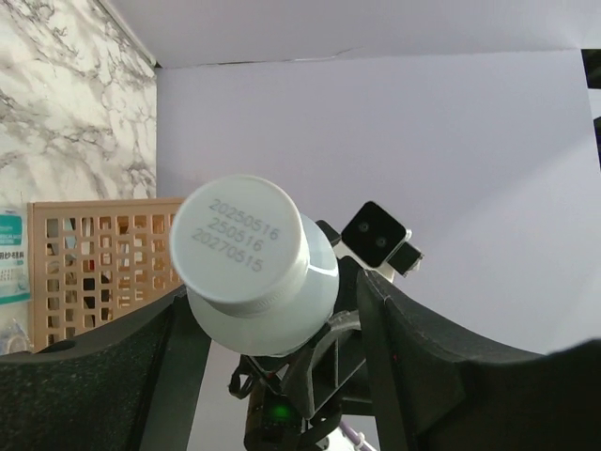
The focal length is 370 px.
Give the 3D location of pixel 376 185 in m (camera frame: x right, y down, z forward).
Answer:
(0.156, -0.097, 0.798)

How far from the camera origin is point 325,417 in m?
0.32

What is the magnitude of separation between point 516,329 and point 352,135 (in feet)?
1.75

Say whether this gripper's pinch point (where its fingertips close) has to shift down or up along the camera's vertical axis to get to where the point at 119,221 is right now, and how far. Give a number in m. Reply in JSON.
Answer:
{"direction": "up", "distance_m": 0.029}

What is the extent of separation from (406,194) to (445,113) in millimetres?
202

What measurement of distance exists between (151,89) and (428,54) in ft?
2.00

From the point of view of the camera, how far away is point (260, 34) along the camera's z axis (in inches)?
28.68

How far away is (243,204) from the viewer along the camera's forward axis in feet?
0.26

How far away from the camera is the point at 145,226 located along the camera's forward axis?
0.42 m

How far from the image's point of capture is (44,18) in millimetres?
455

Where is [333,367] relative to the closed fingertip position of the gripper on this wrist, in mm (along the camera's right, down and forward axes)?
(23, 55, 49)

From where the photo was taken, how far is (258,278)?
0.245 ft

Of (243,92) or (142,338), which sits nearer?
(142,338)

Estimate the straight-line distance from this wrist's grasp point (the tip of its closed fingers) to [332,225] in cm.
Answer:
65.1

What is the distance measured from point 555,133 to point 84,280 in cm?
90.8

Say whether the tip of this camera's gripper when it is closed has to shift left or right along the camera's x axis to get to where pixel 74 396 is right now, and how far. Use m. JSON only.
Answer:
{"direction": "left", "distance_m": 0.027}

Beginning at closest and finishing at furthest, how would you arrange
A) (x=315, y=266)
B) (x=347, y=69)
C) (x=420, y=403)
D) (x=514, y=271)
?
(x=420, y=403)
(x=315, y=266)
(x=514, y=271)
(x=347, y=69)

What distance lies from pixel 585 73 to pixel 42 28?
999mm

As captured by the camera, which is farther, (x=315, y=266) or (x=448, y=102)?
(x=448, y=102)

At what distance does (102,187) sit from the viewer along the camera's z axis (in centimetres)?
56.9

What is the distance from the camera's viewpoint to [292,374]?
0.581 feet

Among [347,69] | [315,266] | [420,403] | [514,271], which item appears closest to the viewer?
[420,403]

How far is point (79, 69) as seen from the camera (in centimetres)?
51.8

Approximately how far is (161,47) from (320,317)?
817mm

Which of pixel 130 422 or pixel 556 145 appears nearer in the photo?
pixel 130 422

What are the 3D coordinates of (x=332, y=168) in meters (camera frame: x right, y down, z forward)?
(0.063, -0.135, 0.808)

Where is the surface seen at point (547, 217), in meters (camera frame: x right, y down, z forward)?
(0.510, -0.027, 0.766)
